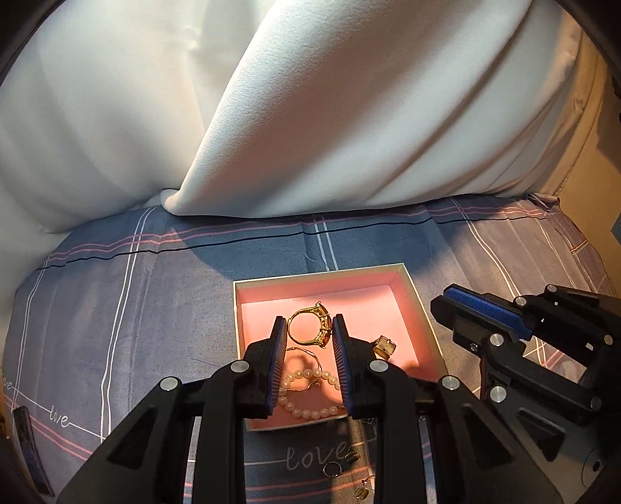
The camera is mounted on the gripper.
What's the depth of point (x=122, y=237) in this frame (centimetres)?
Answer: Depth: 32.3 centimetres.
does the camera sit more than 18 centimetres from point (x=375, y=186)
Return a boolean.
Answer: True
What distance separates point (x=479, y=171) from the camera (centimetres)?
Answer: Close to 32.0 centimetres.
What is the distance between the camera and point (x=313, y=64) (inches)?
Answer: Somewhere near 3.5 inches.
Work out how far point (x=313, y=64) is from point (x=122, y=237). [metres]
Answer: Close to 0.411 metres.
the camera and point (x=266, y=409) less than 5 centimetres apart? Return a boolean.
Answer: False
